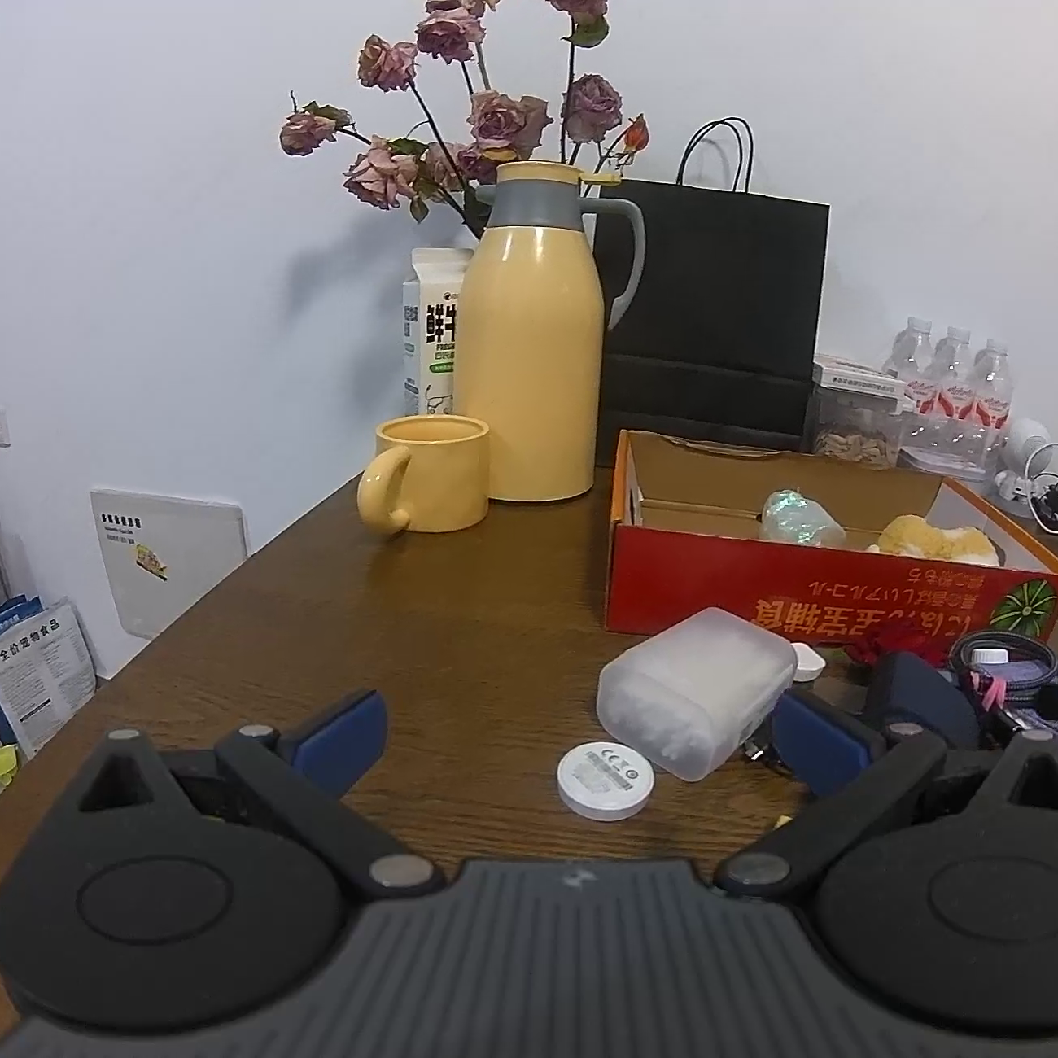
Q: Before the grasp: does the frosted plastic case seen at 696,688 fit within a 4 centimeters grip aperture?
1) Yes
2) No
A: 2
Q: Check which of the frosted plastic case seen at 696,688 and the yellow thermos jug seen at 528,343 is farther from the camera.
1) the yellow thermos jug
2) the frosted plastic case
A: 1
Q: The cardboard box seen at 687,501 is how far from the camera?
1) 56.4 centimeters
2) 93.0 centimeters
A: 1
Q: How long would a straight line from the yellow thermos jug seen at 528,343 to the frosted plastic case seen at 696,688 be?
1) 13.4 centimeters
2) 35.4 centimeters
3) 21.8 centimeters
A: 2
